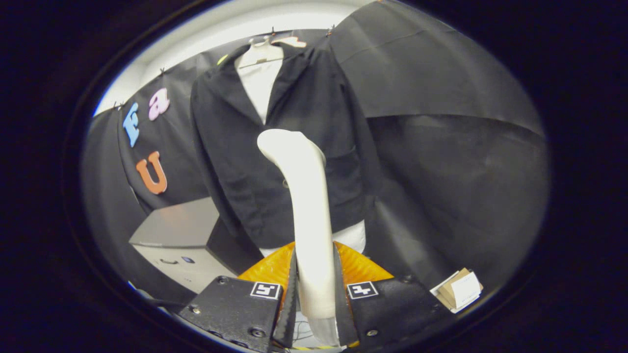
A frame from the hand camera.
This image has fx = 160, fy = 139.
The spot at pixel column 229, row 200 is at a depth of 13.4 inches.
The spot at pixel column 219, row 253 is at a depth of 11.9 inches.
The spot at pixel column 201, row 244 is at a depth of 11.0 inches.
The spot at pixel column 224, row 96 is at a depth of 10.0 inches.
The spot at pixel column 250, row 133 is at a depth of 11.8 inches.
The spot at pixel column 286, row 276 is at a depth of 3.1 inches.
